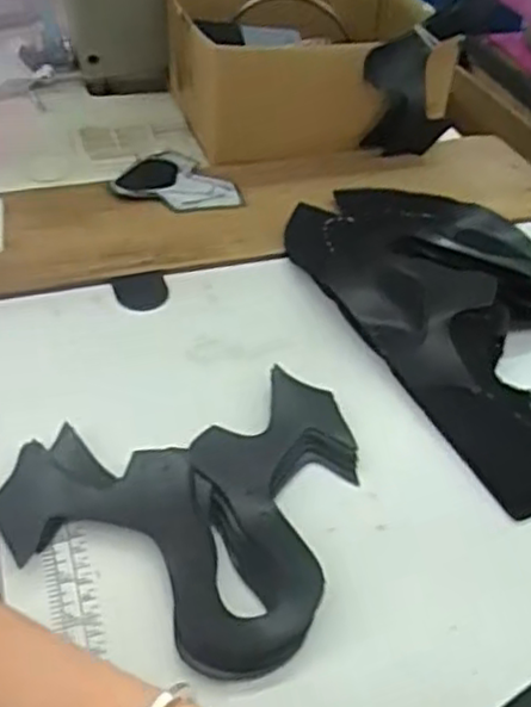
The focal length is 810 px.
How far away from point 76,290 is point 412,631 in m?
0.367

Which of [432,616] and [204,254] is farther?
[204,254]

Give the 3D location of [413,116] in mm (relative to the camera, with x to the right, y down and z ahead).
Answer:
(153, -246, 819)

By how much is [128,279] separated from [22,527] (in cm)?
24.4

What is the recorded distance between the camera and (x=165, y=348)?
0.594 m

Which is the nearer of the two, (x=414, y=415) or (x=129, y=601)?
(x=129, y=601)

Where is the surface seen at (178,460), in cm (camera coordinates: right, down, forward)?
(-5.4, 6.6, 50.9)

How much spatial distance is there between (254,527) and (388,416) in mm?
131

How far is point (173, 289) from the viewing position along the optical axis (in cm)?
66.0

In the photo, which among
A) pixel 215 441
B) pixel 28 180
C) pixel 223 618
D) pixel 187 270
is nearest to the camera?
pixel 223 618

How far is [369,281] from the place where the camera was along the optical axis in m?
0.648

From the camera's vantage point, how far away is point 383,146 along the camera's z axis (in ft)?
2.747

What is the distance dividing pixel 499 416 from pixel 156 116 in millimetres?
570

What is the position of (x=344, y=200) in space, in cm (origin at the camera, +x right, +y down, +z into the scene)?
(7.4, -14.3, 74.6)

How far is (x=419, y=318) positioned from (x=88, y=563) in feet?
0.986

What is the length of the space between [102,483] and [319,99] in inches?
18.98

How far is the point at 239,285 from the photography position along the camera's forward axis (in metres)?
0.666

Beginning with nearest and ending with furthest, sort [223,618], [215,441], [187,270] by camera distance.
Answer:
[223,618]
[215,441]
[187,270]

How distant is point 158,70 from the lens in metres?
0.940

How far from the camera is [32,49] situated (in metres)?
1.008

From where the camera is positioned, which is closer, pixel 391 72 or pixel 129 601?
pixel 129 601

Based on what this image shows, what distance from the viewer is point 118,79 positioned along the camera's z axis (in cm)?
94.9

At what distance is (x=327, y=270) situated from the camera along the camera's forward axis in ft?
2.183
